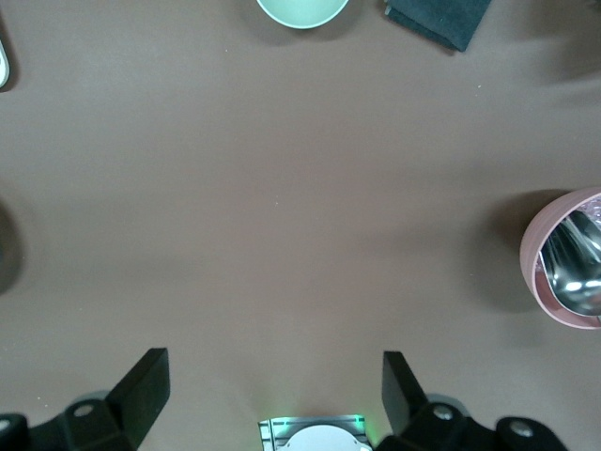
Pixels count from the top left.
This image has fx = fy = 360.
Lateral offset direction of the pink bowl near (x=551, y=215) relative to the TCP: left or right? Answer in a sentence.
Relative to my fingers, the pink bowl is on my right.
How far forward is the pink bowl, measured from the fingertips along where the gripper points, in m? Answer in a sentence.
Along where the gripper points, the separation between its tips and the pink bowl is 0.300 metres.
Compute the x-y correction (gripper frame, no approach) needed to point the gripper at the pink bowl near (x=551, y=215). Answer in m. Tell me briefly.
You'd move 0.332 metres right and 0.040 metres up.
